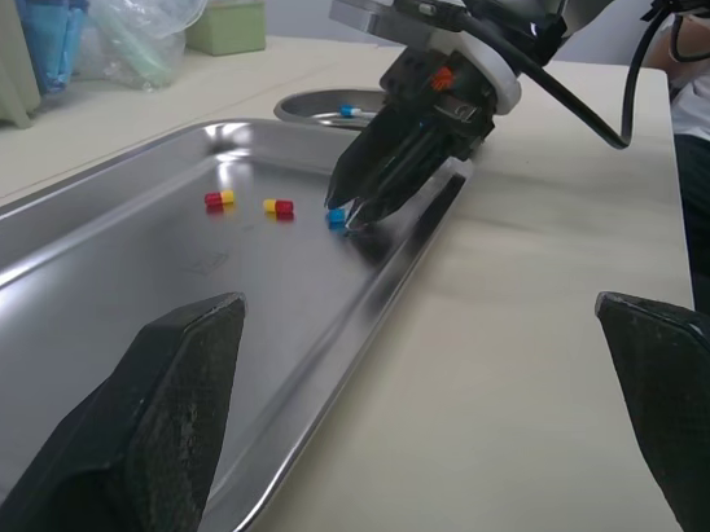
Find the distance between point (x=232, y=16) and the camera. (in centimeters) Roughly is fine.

71 cm

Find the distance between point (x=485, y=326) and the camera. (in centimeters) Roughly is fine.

21 cm

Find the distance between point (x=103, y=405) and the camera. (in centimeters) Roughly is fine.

6 cm

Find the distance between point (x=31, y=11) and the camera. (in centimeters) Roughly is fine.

50 cm

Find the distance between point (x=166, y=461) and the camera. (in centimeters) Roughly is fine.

7 cm

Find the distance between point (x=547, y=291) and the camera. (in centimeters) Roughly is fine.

23 cm

